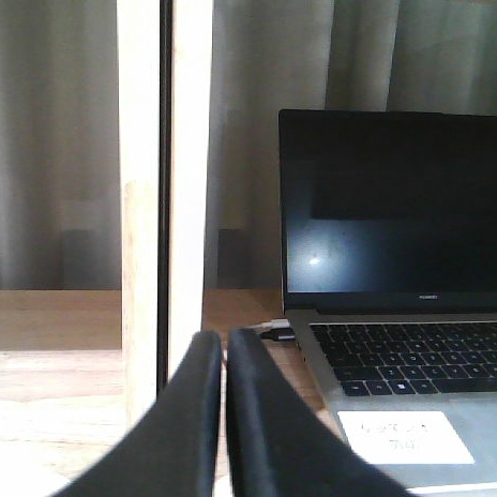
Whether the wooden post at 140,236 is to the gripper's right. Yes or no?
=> No
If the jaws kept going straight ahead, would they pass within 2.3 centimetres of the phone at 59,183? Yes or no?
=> There isn't a phone in this view.
